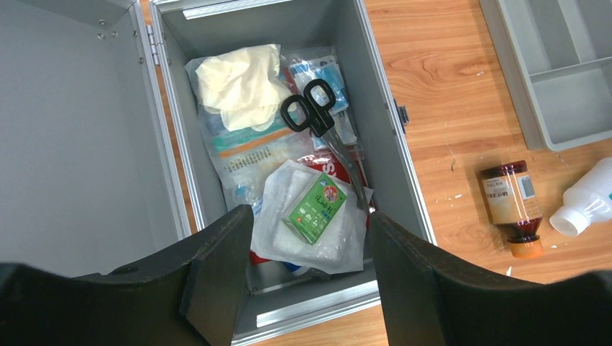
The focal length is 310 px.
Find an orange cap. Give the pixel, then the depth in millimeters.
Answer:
(527, 249), 315 millimeters

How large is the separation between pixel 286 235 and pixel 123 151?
14.0cm

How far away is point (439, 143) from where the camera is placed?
1.169ft

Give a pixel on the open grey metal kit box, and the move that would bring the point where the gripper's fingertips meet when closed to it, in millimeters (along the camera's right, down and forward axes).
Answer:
(398,180), offset (70, -15, 101)

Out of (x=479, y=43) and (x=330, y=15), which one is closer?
(x=330, y=15)

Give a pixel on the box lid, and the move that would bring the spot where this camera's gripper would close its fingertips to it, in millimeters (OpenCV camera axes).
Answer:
(72, 137), offset (-156, -44, 52)

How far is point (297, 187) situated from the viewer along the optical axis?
0.29 m

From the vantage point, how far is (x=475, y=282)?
6.5 centimetres

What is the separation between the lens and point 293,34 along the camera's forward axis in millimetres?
303

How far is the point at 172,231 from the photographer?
20.6cm

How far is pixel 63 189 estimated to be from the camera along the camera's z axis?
0.621 ft

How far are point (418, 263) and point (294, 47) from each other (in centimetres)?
29.4

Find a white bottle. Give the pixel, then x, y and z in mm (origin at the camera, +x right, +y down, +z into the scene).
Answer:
(585, 198), at (289, 23, 324)

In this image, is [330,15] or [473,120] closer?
[330,15]

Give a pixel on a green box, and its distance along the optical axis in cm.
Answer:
(315, 207), 26.9 cm

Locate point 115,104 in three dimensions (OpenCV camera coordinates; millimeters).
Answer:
(-143, -52, 225)

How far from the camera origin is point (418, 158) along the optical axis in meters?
0.35

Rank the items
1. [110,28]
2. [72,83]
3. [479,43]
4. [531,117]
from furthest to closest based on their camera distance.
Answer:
[479,43]
[531,117]
[110,28]
[72,83]

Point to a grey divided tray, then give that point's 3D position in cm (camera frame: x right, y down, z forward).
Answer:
(556, 79), at (30.1, -11.9, 37.9)

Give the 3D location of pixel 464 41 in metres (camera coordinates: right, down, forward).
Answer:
(0.186, -0.164, 0.375)

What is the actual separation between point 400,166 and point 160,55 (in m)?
0.19

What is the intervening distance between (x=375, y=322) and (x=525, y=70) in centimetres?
31.9

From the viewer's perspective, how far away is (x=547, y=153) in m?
0.37
